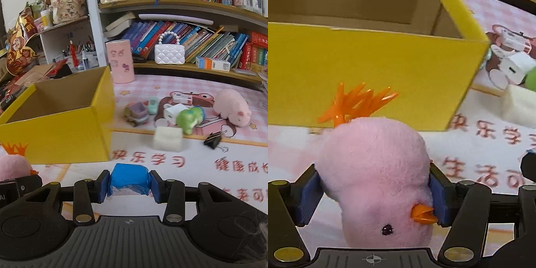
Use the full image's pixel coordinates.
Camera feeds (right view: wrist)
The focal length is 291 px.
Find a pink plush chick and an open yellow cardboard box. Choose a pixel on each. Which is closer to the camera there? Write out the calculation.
Pink plush chick: pixel (374, 173), depth ≈ 11.1 cm
Open yellow cardboard box: pixel (335, 72), depth ≈ 22.9 cm
Compare the depths: 11.1 < 22.9
Closer: pink plush chick
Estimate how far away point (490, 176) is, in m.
0.274
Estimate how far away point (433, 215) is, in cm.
10.9
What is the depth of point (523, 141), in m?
0.314
